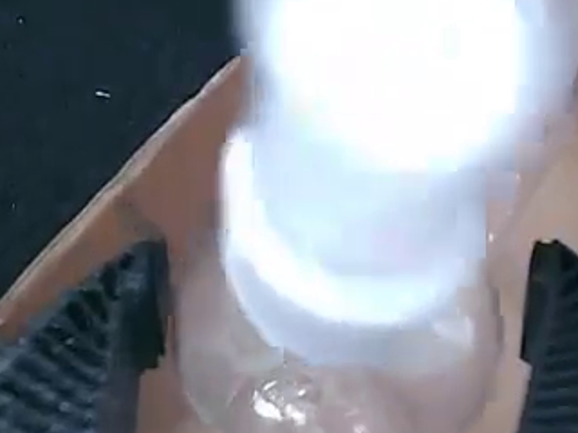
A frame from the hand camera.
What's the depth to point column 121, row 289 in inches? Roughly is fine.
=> 5in
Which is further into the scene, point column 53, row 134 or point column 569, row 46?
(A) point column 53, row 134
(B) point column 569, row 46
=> (A)
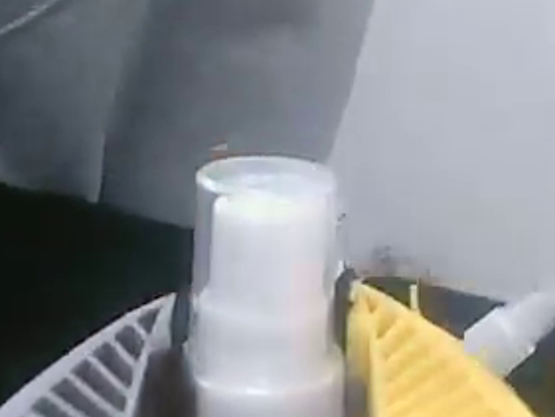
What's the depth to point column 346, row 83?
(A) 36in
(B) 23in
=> (B)
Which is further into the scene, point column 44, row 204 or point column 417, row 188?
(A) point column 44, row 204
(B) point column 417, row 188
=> (B)
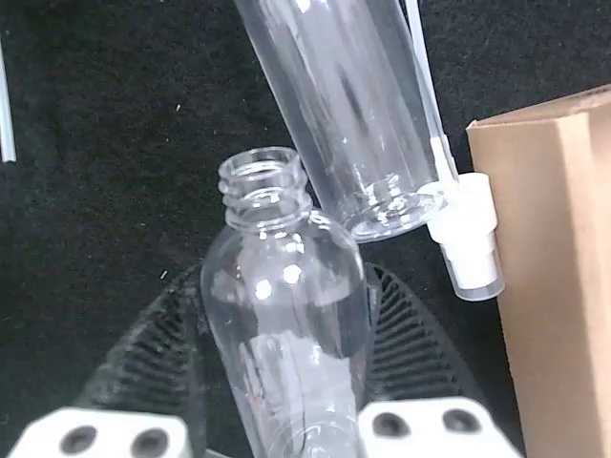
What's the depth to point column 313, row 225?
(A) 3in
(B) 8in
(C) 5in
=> (C)
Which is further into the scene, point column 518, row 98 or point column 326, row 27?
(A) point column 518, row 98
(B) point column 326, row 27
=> (A)
